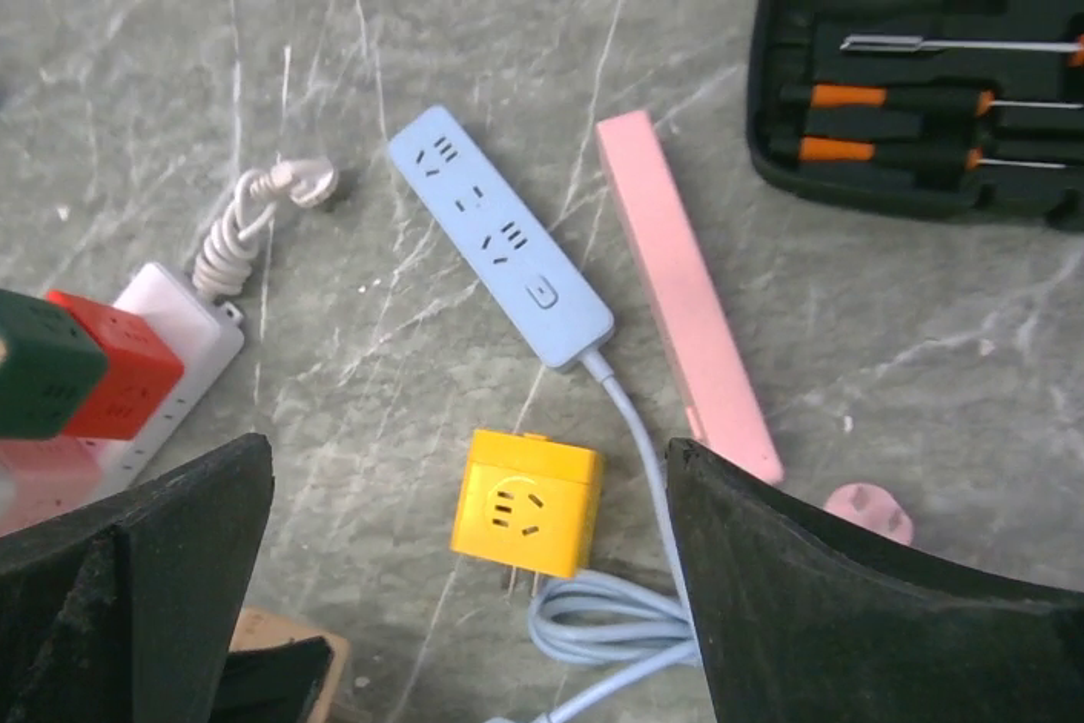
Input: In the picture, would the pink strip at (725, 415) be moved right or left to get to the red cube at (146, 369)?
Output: left
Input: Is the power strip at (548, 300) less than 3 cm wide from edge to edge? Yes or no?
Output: no
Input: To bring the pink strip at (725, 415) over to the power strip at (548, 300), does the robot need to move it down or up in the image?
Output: up
